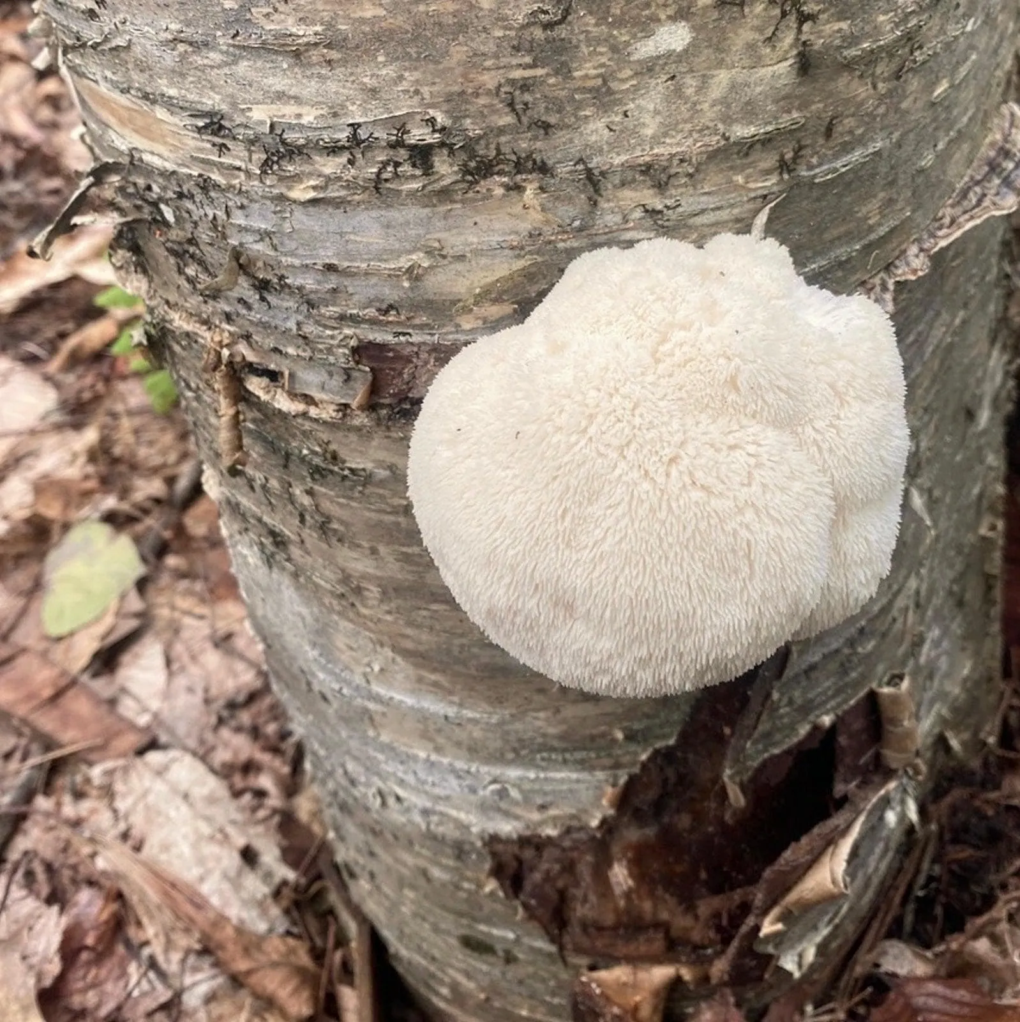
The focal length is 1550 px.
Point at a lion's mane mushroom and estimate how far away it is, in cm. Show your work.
Location: (666, 468)
Edge pixels: (433, 558), (899, 370)
Apparent size = sqrt((899 - 433)^2 + (558 - 370)^2) = 502 px
Real size: about 15.5 cm
Distance from the camera = focal length * real size / apparent size = 1550 * 15.5 / 502 = 47.9 cm
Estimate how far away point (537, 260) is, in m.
0.509
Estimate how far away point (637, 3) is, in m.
0.473
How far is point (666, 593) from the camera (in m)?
0.465
